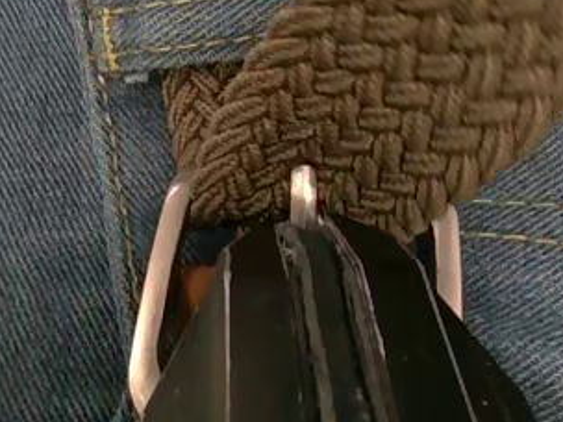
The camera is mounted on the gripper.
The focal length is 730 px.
| the surface at <206, 121> or the surface at <341, 291> nearer camera | The surface at <341, 291>. |
| nearer to lens (the surface at <397, 295> / the surface at <560, 358>) | The surface at <397, 295>. |
| the buckle @ <165, 291> camera depth | 3.5 in. |
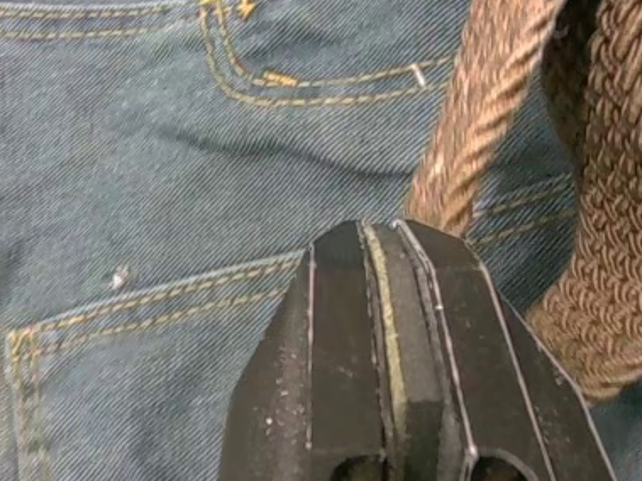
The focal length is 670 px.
| the braided belt @ <629, 248> or the surface at <461, 375> nearer camera | The surface at <461, 375>. |
| nearer to lens (the surface at <605, 92> / the surface at <210, 36>) | The surface at <605, 92>. |
| the surface at <332, 163> camera depth | 6.1 in. |
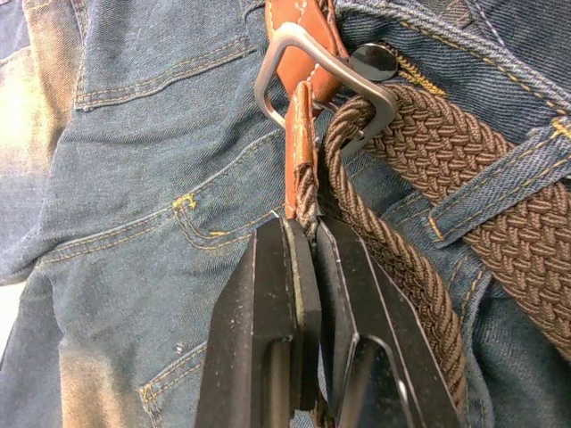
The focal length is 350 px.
| the surface at <192, 184> or the surface at <477, 331> nearer camera | The surface at <477, 331>. |
| nearer to lens (the braided belt @ <464, 170> / the surface at <292, 404>) | The surface at <292, 404>. |
| the buckle @ <314, 82> camera depth | 4.0 in. |
